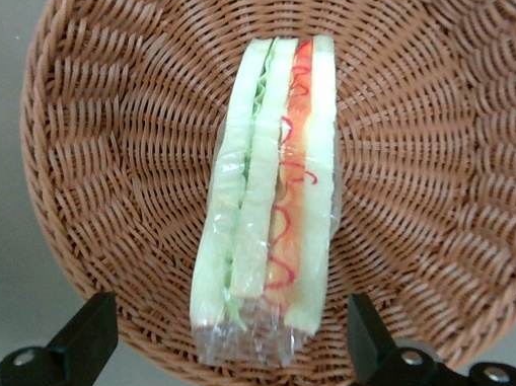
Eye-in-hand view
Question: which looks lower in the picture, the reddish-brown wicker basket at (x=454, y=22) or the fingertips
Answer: The fingertips are lower in the picture.

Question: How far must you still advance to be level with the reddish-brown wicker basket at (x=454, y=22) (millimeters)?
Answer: 68 millimeters more.

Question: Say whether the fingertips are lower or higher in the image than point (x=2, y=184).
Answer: The fingertips are lower in the image.

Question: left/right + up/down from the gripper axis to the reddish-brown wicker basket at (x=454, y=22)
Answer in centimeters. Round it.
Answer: It's 12 centimeters right and 12 centimeters up.

